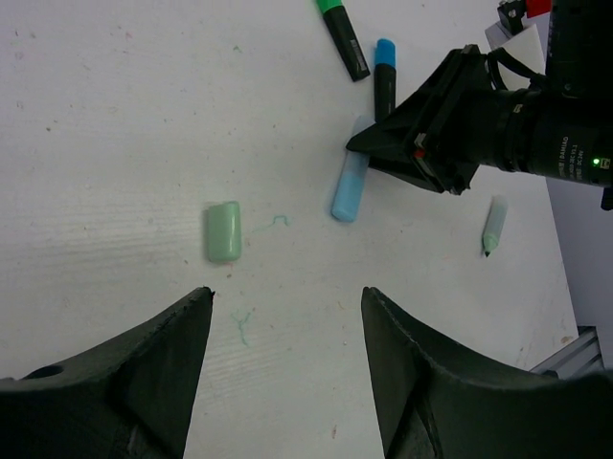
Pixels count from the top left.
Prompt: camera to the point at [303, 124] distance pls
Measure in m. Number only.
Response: 0.337

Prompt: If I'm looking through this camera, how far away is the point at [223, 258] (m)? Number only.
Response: 0.260

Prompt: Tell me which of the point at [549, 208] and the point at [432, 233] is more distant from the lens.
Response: point at [549, 208]

